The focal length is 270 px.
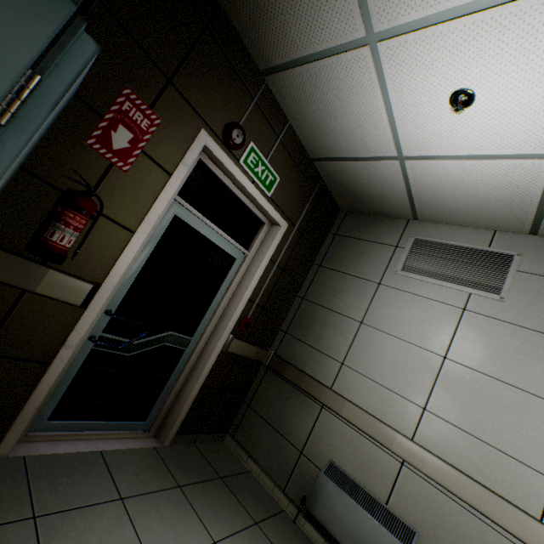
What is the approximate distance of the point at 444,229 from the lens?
2.93 m

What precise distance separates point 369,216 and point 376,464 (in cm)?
267

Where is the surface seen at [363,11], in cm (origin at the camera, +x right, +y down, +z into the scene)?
(52, -150, 156)

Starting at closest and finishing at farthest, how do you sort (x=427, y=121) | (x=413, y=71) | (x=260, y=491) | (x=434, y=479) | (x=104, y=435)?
1. (x=413, y=71)
2. (x=427, y=121)
3. (x=434, y=479)
4. (x=104, y=435)
5. (x=260, y=491)

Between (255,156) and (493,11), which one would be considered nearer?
(493,11)

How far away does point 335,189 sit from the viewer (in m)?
3.34

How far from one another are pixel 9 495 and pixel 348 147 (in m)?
3.43

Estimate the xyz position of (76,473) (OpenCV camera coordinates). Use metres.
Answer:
(-1.33, 1.36, 1.84)

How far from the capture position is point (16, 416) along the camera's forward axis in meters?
1.70

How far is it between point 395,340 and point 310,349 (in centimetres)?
93

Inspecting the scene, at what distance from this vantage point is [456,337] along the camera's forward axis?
247cm

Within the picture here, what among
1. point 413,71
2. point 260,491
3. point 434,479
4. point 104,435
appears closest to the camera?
point 413,71

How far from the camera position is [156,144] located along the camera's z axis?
6.17ft

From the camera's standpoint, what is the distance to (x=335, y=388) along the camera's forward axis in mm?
2842

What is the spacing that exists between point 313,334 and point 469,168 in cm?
218

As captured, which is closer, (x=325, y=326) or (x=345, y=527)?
(x=345, y=527)

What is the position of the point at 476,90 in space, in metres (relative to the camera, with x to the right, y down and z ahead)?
(1.23, -1.09, 1.64)

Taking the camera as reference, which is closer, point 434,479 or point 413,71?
point 413,71

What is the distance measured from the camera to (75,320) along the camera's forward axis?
1805 mm

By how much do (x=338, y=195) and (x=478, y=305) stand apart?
6.25ft

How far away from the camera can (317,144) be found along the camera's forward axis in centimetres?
277

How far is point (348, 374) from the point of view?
283cm

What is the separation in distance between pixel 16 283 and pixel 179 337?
4.41 ft
